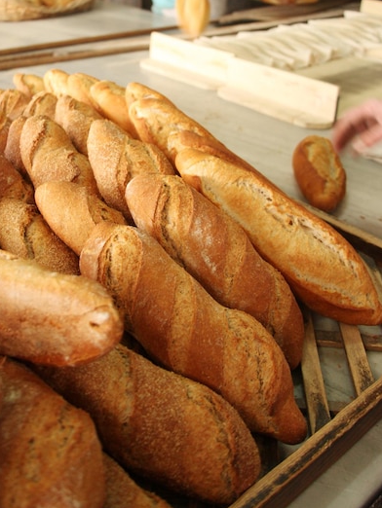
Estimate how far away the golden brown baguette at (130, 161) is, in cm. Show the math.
Endpoints: (96, 119), (130, 218)
True size ~ 19.0 cm
Size in the image = sqrt((130 - 96)**2 + (218 - 119)**2) = 105 px
Focal length ~ 560 px
Distance from the camera = focal length * true size / size in the image = 560 * 19.0 / 105 = 101.3 cm
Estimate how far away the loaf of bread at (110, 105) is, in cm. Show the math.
Endpoints: (96, 81), (137, 137)
True size ~ 16.8 cm
Size in the image = sqrt((137 - 96)**2 + (137 - 81)**2) = 69 px
Distance from the camera = focal length * true size / size in the image = 560 * 16.8 / 69 = 136.3 cm
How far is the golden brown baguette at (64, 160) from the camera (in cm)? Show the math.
Endpoints: (27, 118), (98, 194)
True size ~ 19.8 cm
Size in the image = sqrt((98 - 27)**2 + (194 - 118)**2) = 104 px
Distance from the camera = focal length * true size / size in the image = 560 * 19.8 / 104 = 106.6 cm
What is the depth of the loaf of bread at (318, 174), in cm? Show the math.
Endpoints: (304, 138), (334, 211)
True size ~ 20.2 cm
Size in the image = sqrt((334 - 304)**2 + (211 - 138)**2) = 79 px
Distance from the camera = focal length * true size / size in the image = 560 * 20.2 / 79 = 143.2 cm
